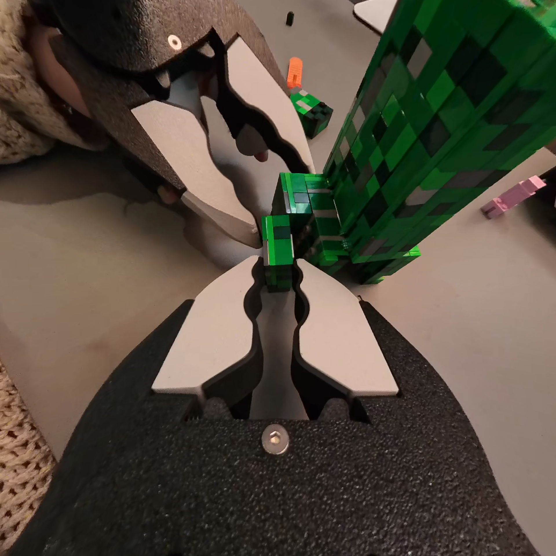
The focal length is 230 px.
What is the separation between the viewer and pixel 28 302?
0.469 ft

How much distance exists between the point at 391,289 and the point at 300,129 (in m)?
0.14

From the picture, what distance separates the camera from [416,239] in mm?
122

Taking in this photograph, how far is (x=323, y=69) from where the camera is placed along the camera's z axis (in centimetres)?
29.0

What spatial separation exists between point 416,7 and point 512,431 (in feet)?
0.80

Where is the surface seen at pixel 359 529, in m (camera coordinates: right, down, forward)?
(0.013, 0.042, 0.038)

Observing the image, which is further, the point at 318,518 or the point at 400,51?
the point at 400,51

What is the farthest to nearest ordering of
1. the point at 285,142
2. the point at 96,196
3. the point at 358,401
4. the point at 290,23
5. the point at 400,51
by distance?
1. the point at 290,23
2. the point at 96,196
3. the point at 285,142
4. the point at 400,51
5. the point at 358,401

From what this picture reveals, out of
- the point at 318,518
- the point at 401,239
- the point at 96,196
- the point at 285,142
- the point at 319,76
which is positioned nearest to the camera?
the point at 318,518

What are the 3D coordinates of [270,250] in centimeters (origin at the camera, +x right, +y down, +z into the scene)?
(-0.4, -1.5, 12.9)

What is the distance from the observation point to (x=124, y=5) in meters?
0.10

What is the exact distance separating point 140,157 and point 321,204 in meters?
0.10

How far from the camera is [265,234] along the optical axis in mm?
133

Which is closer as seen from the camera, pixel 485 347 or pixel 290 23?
pixel 485 347

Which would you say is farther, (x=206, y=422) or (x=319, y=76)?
(x=319, y=76)

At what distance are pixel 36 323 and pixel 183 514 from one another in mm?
163

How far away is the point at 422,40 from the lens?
7.6cm

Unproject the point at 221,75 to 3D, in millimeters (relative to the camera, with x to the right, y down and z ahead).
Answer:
(-32, -114, 131)

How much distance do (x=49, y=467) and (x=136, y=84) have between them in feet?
0.64

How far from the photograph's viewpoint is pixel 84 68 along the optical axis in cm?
10.0

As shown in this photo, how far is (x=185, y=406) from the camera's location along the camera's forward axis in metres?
0.06

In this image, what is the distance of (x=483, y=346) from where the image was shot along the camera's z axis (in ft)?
0.60

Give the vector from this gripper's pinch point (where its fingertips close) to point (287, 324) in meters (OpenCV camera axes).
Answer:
(0.006, 0.043, 0.021)

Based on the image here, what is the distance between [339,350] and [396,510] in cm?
3.7

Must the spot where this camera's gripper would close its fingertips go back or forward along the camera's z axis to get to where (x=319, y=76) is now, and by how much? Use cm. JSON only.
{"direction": "forward", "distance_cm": 14.0}

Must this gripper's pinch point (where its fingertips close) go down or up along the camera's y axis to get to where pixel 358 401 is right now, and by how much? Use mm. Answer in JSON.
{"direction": "down", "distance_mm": 42}

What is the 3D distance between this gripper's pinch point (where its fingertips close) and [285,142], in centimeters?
7.6
